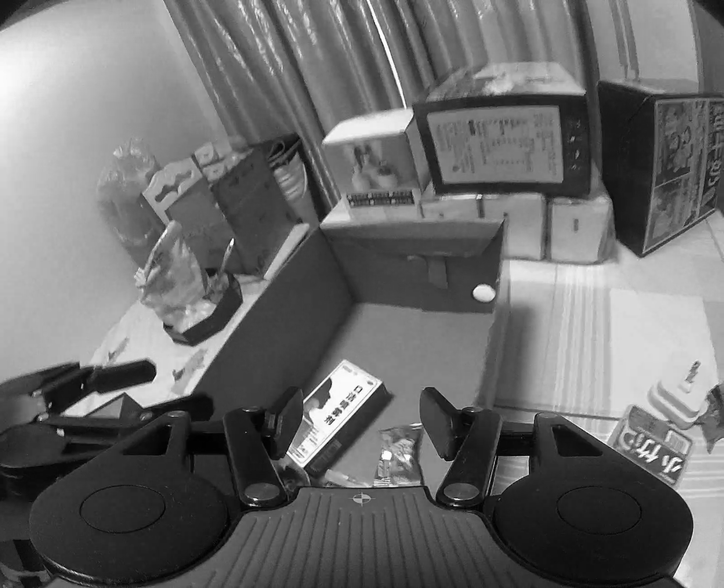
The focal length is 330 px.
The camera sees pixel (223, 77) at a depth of 54.9 inches.
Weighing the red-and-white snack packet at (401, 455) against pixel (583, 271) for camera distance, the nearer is the red-and-white snack packet at (401, 455).
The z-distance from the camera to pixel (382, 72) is 44.9 inches.
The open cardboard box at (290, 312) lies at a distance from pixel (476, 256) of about 7.9 inches.
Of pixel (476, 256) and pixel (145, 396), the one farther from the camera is pixel (145, 396).
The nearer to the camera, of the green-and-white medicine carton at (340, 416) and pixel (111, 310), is the green-and-white medicine carton at (340, 416).
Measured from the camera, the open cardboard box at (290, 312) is 13.9 inches away.
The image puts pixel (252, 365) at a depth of 12.3 inches.
